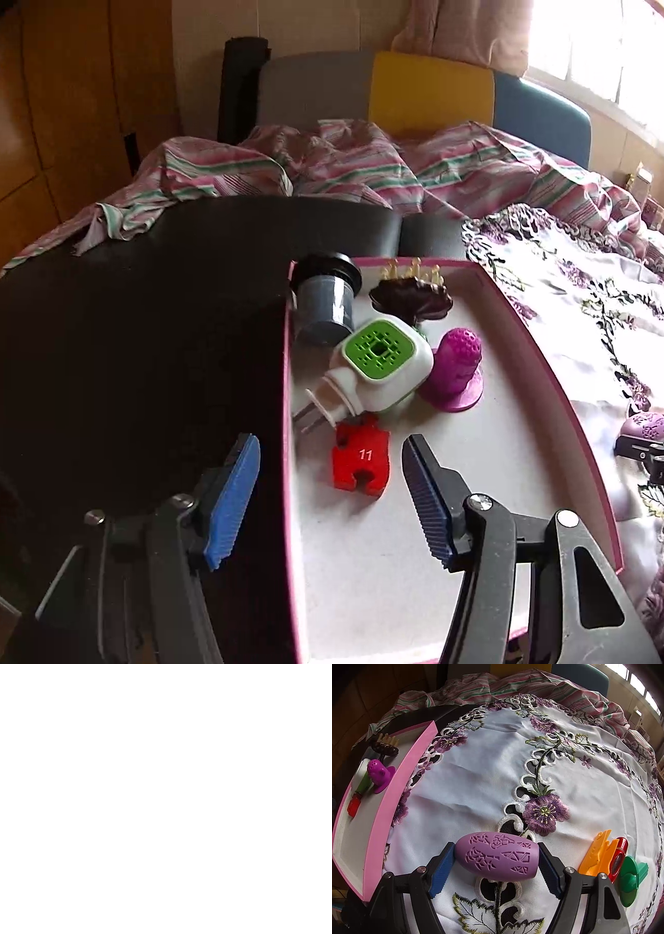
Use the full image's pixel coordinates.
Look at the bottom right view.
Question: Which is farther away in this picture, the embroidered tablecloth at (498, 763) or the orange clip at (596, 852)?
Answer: The embroidered tablecloth.

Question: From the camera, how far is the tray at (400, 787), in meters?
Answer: Around 0.131 meters.

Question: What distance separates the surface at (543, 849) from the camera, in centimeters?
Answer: Around 9.6 centimeters.

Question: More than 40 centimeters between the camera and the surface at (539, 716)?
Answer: No.

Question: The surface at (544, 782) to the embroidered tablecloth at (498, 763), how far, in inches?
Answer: Around 2.6 inches.

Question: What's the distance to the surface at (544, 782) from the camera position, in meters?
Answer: Around 0.154 meters.

